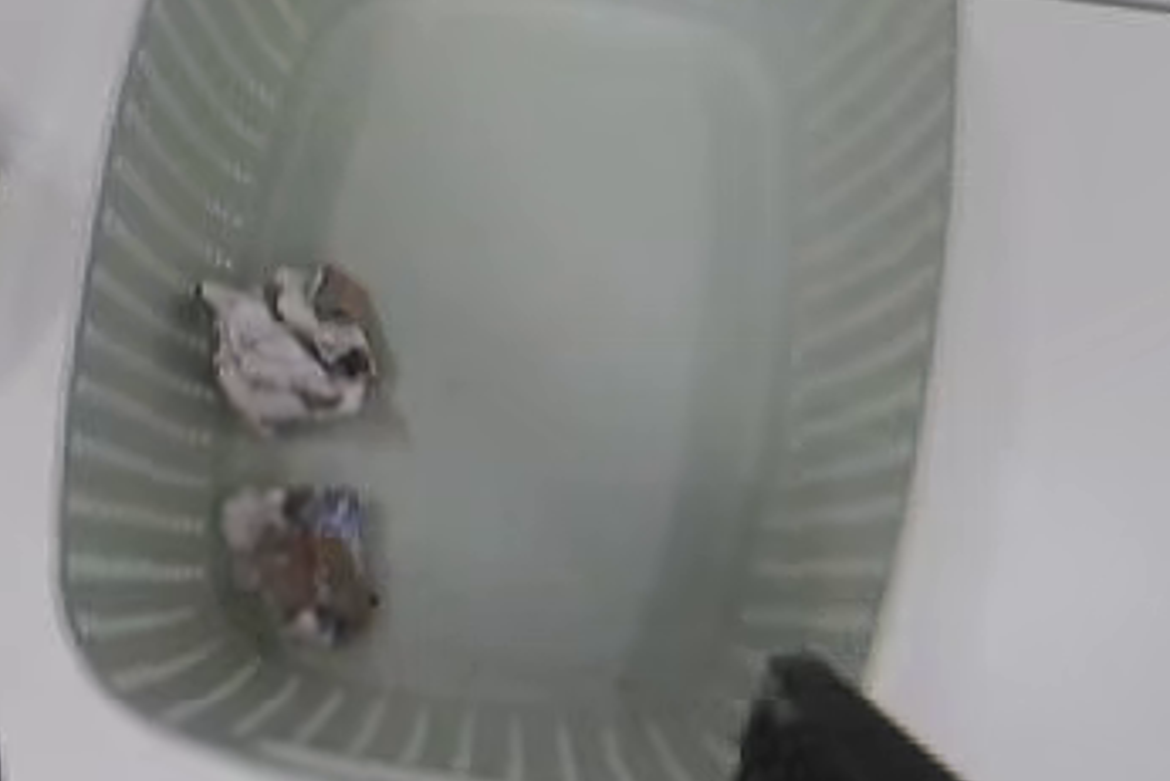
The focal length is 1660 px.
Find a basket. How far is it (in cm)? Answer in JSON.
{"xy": [559, 55], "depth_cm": 40.6}
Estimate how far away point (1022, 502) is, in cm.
38.0
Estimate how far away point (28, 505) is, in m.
0.399
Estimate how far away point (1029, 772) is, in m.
0.370
